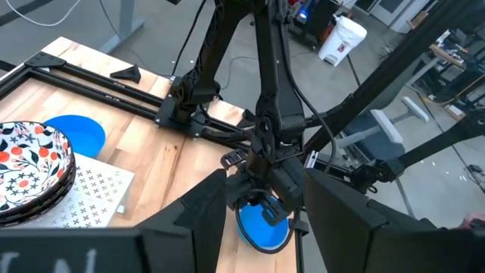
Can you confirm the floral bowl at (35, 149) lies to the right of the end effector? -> nope
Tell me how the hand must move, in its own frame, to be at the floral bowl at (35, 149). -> 10.9 in to the left, 2.5 in down, 7.5 in forward
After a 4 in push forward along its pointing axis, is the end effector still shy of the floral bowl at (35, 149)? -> yep
